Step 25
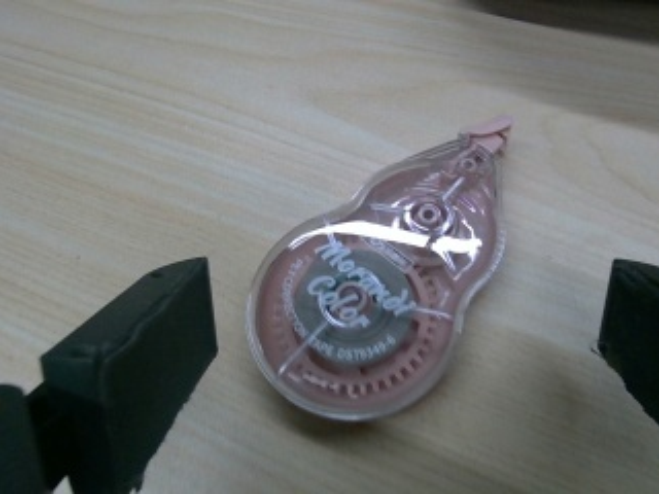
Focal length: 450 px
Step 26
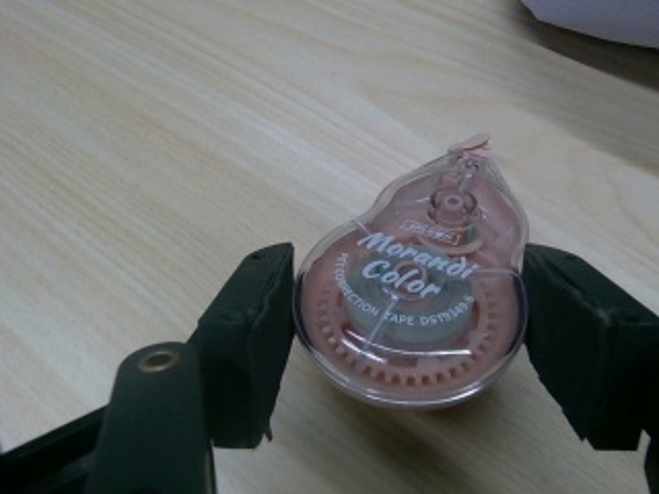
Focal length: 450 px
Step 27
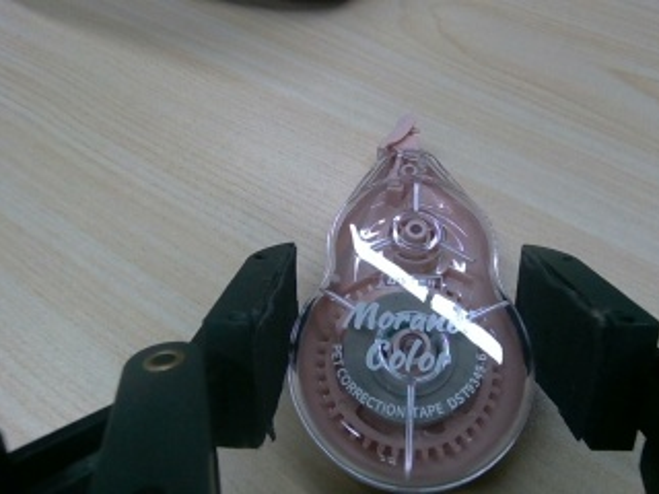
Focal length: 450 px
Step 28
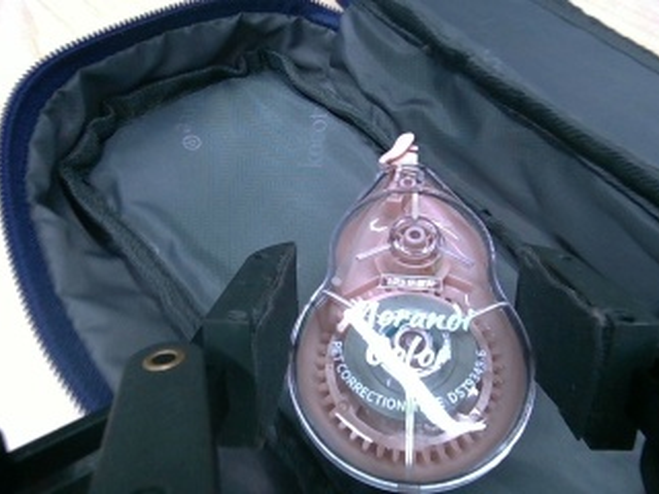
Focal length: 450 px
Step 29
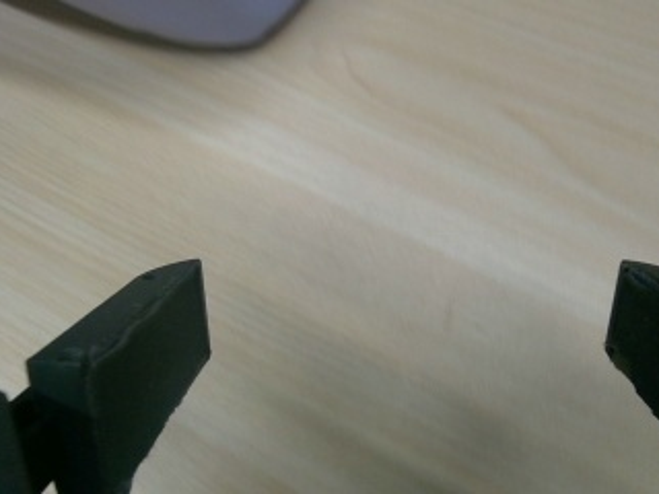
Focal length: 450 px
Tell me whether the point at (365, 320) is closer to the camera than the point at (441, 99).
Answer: yes
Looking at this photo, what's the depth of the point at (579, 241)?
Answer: Depth: 145 mm.
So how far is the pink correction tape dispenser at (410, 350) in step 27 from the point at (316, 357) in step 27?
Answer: The distance is about 17 mm.
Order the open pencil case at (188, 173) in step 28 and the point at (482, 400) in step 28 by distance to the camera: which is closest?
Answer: The closer one is the point at (482, 400) in step 28.
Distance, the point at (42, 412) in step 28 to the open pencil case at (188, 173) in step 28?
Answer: It comes to 87 mm.
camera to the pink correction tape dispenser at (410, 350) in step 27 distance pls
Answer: Estimated at 79 mm.
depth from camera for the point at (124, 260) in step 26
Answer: The point at (124, 260) in step 26 sits about 148 mm away.
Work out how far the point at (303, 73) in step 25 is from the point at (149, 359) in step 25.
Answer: Around 122 mm.
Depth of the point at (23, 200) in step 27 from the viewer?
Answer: 142 mm or so.
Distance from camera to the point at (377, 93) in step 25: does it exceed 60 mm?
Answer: yes
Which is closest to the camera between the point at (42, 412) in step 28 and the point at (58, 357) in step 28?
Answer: The closer one is the point at (58, 357) in step 28.
